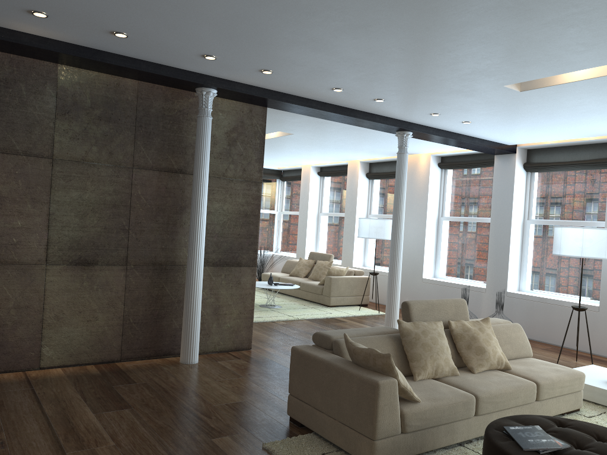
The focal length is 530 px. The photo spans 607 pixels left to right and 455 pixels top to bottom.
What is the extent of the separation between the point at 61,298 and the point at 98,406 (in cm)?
136

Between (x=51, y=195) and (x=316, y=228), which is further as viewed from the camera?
(x=316, y=228)

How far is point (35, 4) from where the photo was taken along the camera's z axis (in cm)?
379

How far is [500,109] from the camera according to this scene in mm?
6021

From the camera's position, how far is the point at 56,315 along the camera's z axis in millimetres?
5045

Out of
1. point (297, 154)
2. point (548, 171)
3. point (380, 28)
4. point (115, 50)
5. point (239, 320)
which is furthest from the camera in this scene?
point (297, 154)

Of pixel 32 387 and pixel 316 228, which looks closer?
pixel 32 387

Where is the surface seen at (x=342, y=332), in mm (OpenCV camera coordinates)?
(315, 840, 4194)

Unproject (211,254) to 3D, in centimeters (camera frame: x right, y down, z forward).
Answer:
(-104, 30, 594)

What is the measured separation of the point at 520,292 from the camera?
8.43 metres

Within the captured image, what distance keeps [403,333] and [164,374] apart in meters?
2.39

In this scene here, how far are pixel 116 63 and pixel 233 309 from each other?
2.93m

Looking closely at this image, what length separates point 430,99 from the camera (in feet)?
18.9

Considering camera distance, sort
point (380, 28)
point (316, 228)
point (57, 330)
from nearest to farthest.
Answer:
point (380, 28) → point (57, 330) → point (316, 228)

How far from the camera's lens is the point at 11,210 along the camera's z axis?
4.79m

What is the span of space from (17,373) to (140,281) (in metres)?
1.38

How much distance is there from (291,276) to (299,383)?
24.0 feet

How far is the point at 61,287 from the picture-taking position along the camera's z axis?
16.6ft

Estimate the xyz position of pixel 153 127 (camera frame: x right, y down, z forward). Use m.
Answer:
(-1.57, -1.05, 5.50)

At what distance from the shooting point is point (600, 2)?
10.4ft

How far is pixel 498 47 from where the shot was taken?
4035 millimetres

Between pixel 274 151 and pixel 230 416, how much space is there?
24.2 feet

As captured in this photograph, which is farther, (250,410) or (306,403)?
(250,410)
